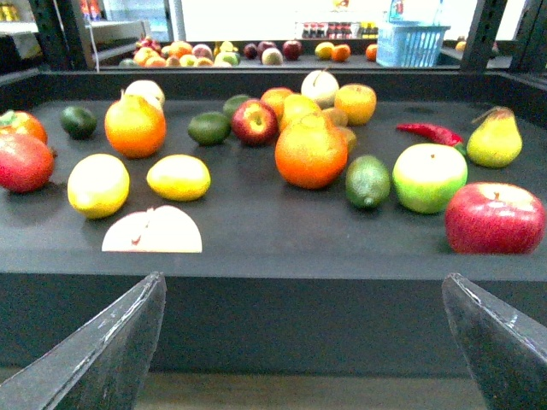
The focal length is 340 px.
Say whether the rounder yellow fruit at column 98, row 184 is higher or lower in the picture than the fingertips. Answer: The rounder yellow fruit at column 98, row 184 is higher in the picture.
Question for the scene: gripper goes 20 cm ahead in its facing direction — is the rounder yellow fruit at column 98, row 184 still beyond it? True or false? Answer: true
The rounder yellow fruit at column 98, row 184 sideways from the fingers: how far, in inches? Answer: About 8.3 in left.
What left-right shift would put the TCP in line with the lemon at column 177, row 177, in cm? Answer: That's 13.0 cm left.
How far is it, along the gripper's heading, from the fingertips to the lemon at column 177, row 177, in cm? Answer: 31.4 cm or so.
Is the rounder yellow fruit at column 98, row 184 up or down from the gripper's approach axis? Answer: It's down.
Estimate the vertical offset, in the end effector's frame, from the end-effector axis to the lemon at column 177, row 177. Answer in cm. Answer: Shift 10.9 cm down.
